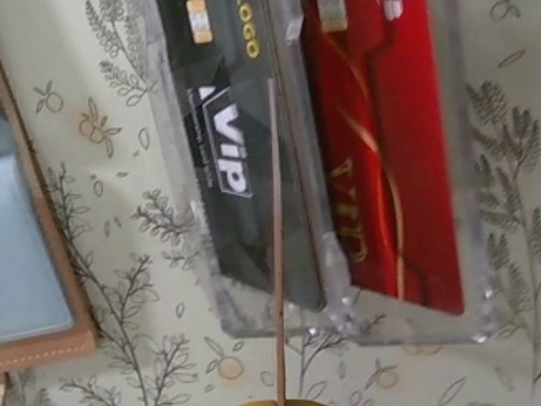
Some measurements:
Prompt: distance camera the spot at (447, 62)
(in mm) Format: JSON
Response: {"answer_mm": 134}

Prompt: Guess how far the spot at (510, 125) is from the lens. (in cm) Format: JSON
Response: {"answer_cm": 19.5}

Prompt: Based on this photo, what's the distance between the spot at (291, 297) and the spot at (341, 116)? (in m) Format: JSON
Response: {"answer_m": 0.051}

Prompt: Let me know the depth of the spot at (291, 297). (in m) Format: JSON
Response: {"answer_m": 0.175}

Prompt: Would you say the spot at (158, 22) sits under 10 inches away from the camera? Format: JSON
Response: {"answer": true}

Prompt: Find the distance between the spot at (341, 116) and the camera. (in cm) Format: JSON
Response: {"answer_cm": 16.0}

